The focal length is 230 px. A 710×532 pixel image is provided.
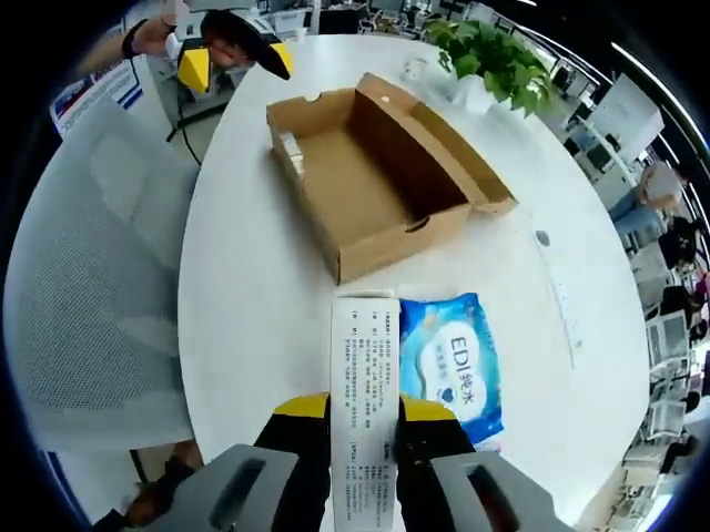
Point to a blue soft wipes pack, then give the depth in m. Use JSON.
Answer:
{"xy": [457, 366], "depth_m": 0.220}

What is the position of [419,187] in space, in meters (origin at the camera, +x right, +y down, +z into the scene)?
(0.074, -0.131, 0.290)

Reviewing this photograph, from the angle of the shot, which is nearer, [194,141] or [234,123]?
[234,123]

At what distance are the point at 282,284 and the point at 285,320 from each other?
0.142 feet

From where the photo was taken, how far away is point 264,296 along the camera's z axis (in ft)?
0.831

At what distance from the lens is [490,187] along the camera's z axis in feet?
1.080

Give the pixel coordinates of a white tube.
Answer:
(291, 155)

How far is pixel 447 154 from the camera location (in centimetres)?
36.2

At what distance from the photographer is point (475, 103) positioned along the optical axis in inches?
17.83

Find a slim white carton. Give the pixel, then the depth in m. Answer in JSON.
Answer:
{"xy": [364, 366], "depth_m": 0.088}

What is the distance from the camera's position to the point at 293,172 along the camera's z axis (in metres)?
0.248

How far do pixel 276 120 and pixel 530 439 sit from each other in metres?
0.626

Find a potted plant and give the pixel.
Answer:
(494,61)

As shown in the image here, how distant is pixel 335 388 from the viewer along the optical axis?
8.4 cm

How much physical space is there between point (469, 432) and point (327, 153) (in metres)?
0.433

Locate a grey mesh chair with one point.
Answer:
(89, 266)

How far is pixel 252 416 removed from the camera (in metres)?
0.206

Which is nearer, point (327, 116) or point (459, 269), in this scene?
point (459, 269)

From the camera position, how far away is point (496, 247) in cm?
32.0

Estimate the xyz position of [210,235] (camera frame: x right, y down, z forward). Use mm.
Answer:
(-213, -69, 269)

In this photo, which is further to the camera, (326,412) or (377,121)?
(377,121)

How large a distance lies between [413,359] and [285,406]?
0.528ft

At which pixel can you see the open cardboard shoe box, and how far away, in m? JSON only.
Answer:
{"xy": [366, 227], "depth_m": 0.295}
